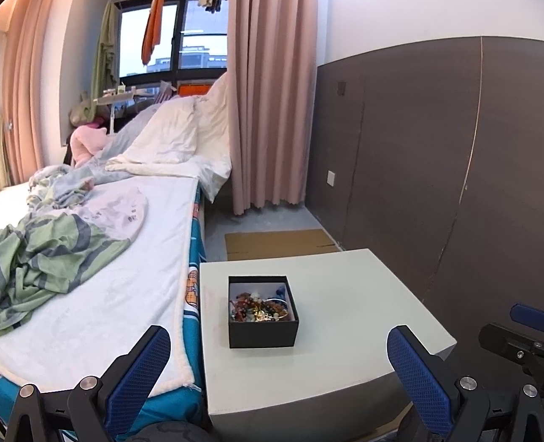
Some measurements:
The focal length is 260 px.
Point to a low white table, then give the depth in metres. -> column 356, row 317, 0.441 m
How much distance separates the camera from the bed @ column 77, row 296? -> 0.417 m
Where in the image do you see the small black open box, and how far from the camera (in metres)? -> column 263, row 327, 0.350 m
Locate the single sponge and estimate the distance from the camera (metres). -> no single sponge in view
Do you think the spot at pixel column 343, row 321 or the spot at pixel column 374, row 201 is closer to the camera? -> the spot at pixel column 343, row 321
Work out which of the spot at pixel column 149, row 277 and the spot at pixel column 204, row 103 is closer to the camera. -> the spot at pixel column 149, row 277
